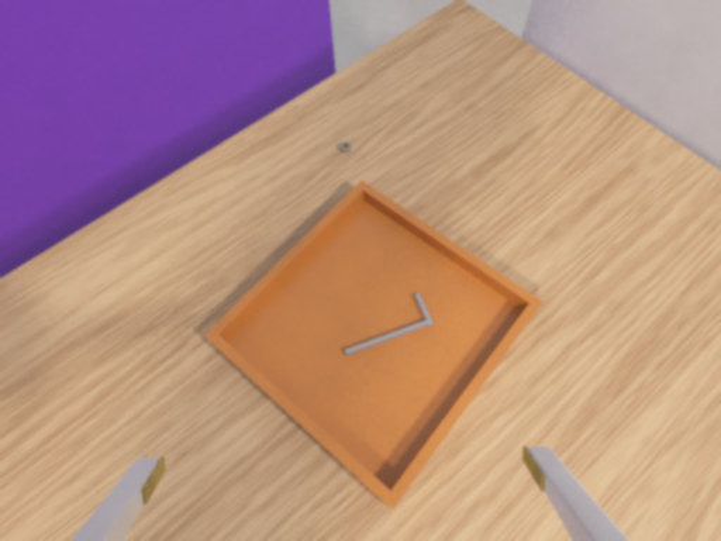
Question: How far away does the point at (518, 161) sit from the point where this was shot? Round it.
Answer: 43 centimetres

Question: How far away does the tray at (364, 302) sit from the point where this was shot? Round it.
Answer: 37 centimetres

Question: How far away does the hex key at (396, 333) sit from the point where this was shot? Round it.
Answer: 36 centimetres

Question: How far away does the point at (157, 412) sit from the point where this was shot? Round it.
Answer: 34 centimetres

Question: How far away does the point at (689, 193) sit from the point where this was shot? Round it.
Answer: 41 centimetres

